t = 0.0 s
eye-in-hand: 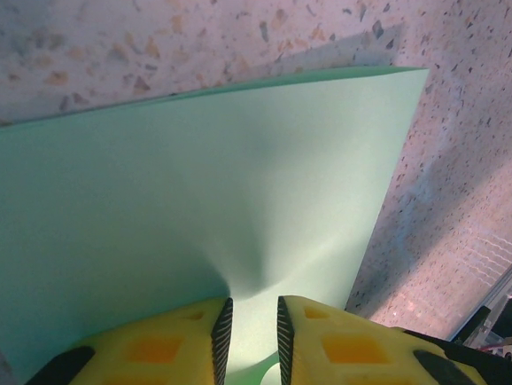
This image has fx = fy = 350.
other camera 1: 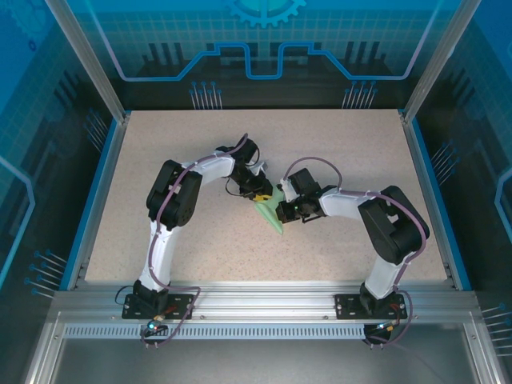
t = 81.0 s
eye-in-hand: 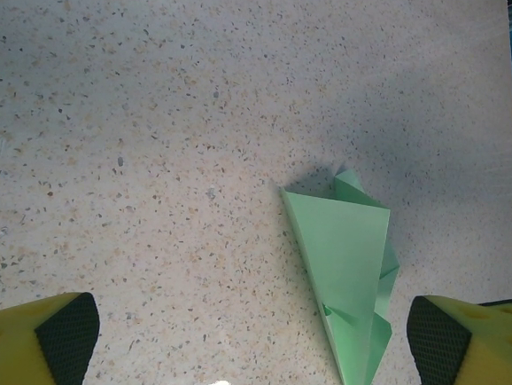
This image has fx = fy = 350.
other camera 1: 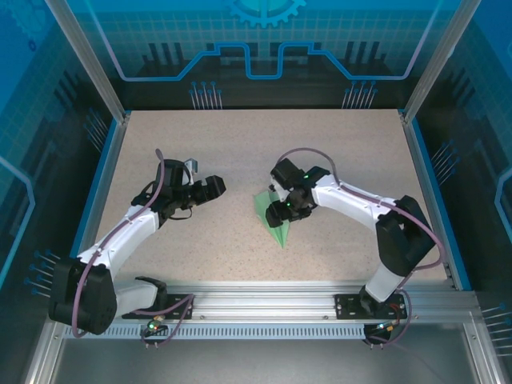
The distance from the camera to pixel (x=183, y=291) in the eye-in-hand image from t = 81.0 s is 22.0 cm.
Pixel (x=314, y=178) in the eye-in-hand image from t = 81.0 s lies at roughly 30.1 cm from the camera.
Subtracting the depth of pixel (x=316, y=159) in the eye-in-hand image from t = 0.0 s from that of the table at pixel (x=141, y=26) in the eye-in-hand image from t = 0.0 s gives -3.6 cm.
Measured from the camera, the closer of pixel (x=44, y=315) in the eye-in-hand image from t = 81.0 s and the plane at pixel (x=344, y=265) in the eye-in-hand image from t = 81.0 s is pixel (x=44, y=315) in the eye-in-hand image from t = 81.0 s.
